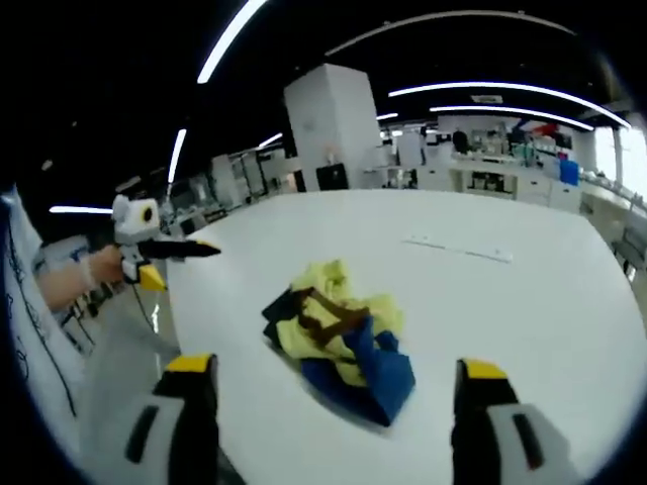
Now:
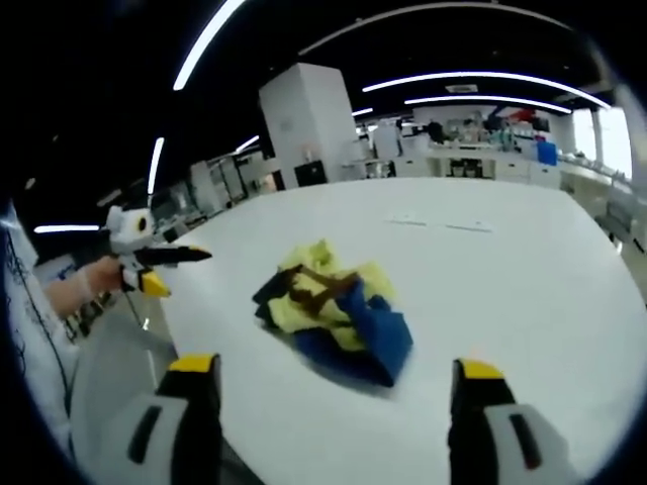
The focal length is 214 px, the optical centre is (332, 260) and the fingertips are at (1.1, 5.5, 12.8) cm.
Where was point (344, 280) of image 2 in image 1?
[354, 313]
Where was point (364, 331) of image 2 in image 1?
[368, 371]
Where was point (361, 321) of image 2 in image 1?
[366, 360]
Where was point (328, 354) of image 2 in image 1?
[331, 386]
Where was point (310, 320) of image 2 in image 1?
[317, 350]
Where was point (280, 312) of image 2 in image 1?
[288, 336]
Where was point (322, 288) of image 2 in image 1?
[332, 319]
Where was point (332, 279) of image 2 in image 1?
[342, 308]
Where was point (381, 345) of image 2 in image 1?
[382, 385]
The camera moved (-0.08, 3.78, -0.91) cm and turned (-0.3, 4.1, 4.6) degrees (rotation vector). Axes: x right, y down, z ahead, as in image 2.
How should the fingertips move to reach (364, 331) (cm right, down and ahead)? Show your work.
In image 1: (368, 371)
Lens distortion: too large to triangulate
Depth by eye ~ 20.0 cm
Right of the camera ~ 3.1 cm
Down from the camera ~ 7.0 cm
Offset = (right, down, depth) - fingertips = (3.1, 7.0, 20.0) - (1.1, 5.5, 12.8) = (2.0, 1.5, 7.2) cm
Is that point where the fingertips would close? no
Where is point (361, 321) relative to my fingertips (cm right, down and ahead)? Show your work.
In image 1: (366, 360)
Lens distortion: too large to triangulate
Depth by eye ~ 20.5 cm
Right of the camera ~ 2.9 cm
Down from the camera ~ 6.1 cm
Offset = (right, down, depth) - fingertips = (2.9, 6.1, 20.5) - (1.1, 5.5, 12.8) = (1.8, 0.6, 7.7) cm
Is that point where the fingertips would close? no
